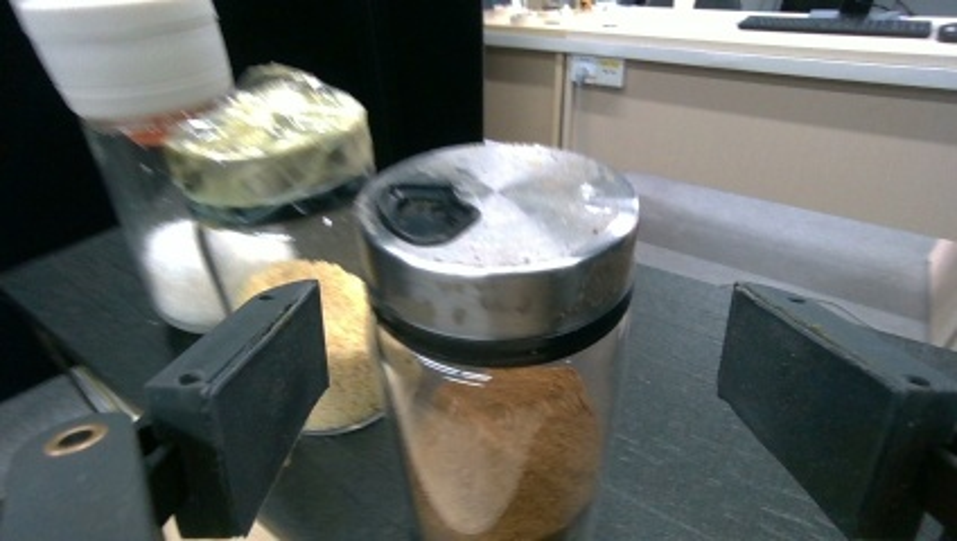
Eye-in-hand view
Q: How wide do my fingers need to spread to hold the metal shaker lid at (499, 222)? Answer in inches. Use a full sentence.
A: The metal shaker lid at (499, 222) is roughly 1.8 in across.
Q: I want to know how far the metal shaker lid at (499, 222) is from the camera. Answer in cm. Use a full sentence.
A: In this image, the depth of the metal shaker lid at (499, 222) is roughly 8.7 cm.
